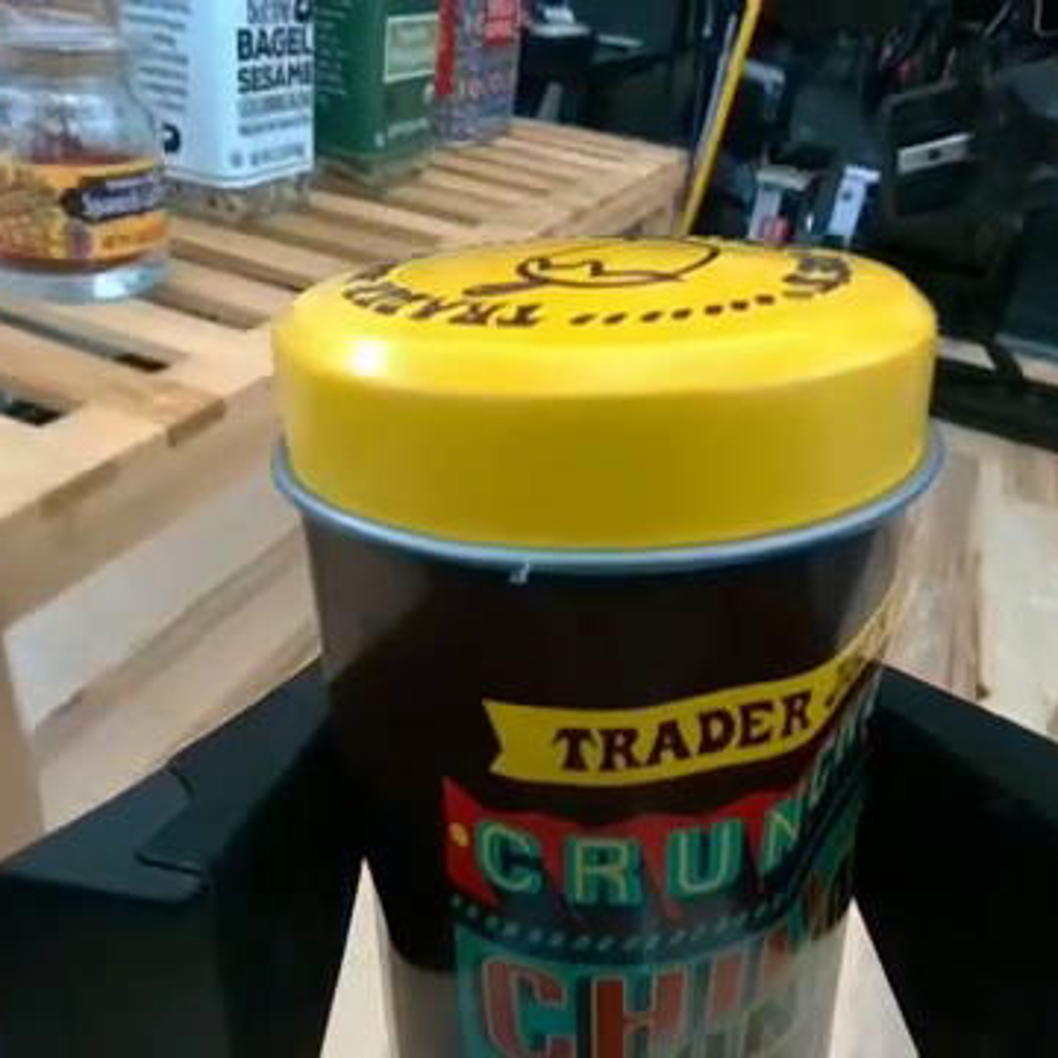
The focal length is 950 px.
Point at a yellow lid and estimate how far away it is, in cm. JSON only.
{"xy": [603, 392], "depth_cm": 5.7}
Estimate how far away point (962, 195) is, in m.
0.429
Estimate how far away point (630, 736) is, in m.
0.066
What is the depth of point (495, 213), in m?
0.316
